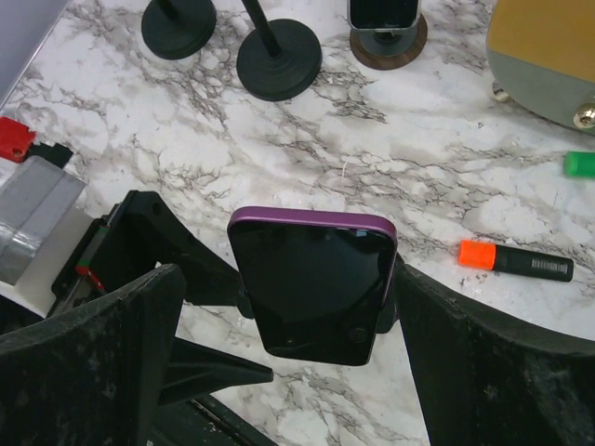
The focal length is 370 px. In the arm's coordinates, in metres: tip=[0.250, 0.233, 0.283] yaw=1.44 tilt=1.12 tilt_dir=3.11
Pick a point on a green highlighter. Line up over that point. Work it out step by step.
Green highlighter: at (579, 163)
Going straight down, the gripper lands at: (344, 299)
Gap right in the picture ≈ 0.244 m
Gap up in the picture ≈ 0.128 m
Picture right, in the arm's axes = (cos(yaw), sin(yaw)) = (cos(1.44), sin(1.44)) = (0.130, 0.991)
Picture up, in the arm's axes = (-sin(yaw), cos(yaw)) = (-0.991, 0.130)
Move = gap right * picture right + gap up * picture up = 0.244 * (0.130, 0.991) + 0.128 * (-0.991, 0.130) = (-0.095, 0.258) m
New position = tip + move = (0.250, 0.233) + (-0.095, 0.258) = (0.155, 0.491) m
Length of the move = sqrt((-0.095)^2 + 0.258^2) = 0.275 m
Already lined up (within 0.02 m)? 0.275 >= 0.02, so no
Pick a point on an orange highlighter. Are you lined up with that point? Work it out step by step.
Orange highlighter: at (476, 255)
Going straight down, the gripper lands at: (344, 299)
Gap right in the picture ≈ 0.137 m
Gap up in the picture ≈ 0.040 m
Picture right, in the arm's axes = (cos(yaw), sin(yaw)) = (cos(1.44), sin(1.44)) = (0.130, 0.991)
Picture up, in the arm's axes = (-sin(yaw), cos(yaw)) = (-0.991, 0.130)
Move = gap right * picture right + gap up * picture up = 0.137 * (0.130, 0.991) + 0.040 * (-0.991, 0.130) = (-0.022, 0.141) m
New position = tip + move = (0.250, 0.233) + (-0.022, 0.141) = (0.228, 0.374) m
Length of the move = sqrt((-0.022)^2 + 0.141^2) = 0.143 m
Lined up (within 0.02 m)? 0.143 >= 0.02, so no
